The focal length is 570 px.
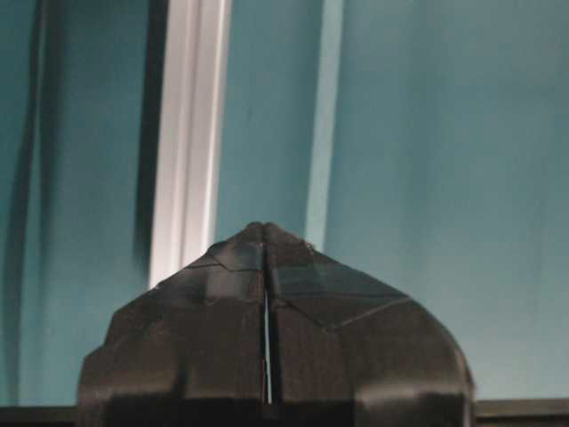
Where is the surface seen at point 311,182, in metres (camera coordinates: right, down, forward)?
(0.024, -0.018, 0.367)

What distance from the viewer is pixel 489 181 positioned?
1.184 ft

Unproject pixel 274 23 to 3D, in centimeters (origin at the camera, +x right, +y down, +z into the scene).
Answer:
(0.0, -11.8, 35.8)

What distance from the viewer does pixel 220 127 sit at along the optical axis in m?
0.348

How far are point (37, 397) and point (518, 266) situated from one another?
1.053ft

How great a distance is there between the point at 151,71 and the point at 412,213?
18.9 cm

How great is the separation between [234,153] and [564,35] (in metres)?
0.224

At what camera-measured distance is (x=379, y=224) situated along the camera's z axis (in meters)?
0.367

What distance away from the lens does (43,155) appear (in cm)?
35.6

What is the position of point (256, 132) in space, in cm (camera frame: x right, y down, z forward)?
(-1.1, -5.0, 36.3)

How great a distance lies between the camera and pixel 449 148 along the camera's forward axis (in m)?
0.362

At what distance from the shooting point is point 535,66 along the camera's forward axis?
358mm

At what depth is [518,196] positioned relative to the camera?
36.0 cm

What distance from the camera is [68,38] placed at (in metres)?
0.352

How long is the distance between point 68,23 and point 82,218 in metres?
0.122

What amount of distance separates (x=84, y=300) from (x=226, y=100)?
0.155 metres

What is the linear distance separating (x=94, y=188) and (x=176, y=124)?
71 mm

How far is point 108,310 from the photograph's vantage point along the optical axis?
1.176 feet
